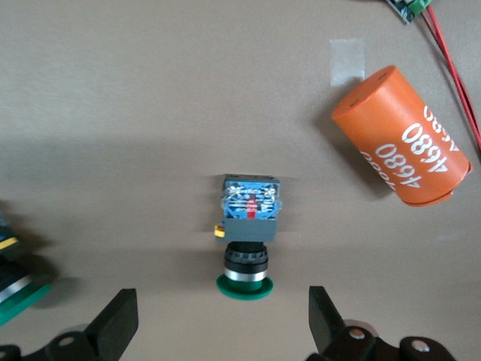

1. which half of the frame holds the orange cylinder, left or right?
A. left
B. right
B
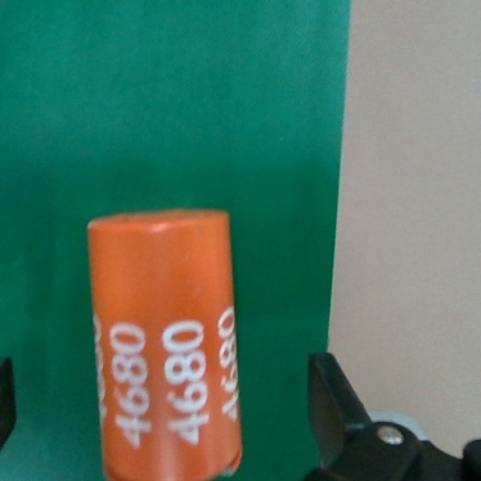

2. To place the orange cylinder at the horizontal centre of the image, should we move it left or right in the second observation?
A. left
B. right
B
